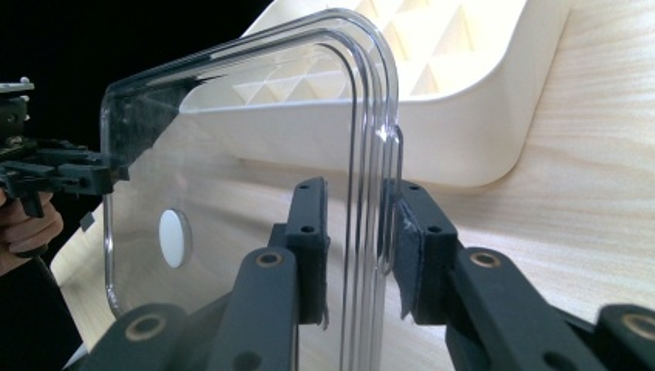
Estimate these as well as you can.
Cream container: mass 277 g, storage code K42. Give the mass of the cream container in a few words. 277 g
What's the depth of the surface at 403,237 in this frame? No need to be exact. 86 millimetres
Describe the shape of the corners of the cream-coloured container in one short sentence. Its corners are rounded.
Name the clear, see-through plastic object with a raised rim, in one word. Lid
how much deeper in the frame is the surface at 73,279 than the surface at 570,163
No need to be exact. 236 millimetres
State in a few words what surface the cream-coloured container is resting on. A light wood-grain surface
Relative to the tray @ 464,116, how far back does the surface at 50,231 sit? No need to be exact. 176 millimetres
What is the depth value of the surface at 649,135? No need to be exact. 164 millimetres
